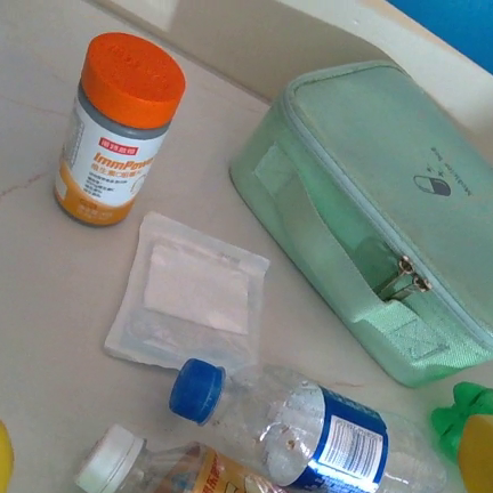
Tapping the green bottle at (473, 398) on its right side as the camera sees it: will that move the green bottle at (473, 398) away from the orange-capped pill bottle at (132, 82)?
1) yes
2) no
2)
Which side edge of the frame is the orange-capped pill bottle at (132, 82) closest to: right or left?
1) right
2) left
2)
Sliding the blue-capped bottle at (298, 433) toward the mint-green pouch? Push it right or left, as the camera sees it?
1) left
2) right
2)
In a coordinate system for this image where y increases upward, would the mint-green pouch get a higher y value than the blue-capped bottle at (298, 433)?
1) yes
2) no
1)
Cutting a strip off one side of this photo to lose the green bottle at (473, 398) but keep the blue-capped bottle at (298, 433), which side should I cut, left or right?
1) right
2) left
1)
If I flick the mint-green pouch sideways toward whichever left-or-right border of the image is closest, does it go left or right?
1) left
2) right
2)
